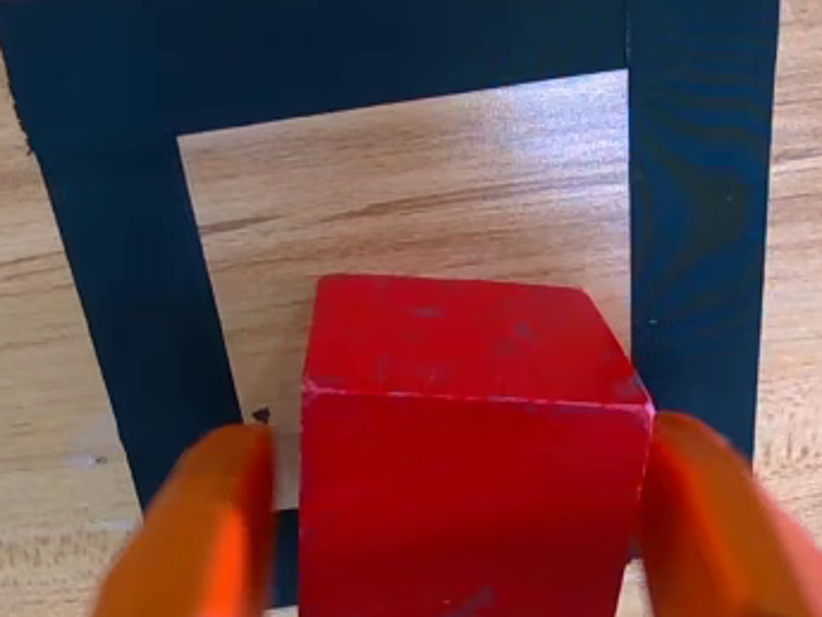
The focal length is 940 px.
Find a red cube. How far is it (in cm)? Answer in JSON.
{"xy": [467, 493], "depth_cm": 11.0}
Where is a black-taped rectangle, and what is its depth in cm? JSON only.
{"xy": [419, 22], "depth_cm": 12.4}
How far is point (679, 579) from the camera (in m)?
0.114
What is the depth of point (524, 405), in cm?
10.5
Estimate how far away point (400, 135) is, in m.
0.130
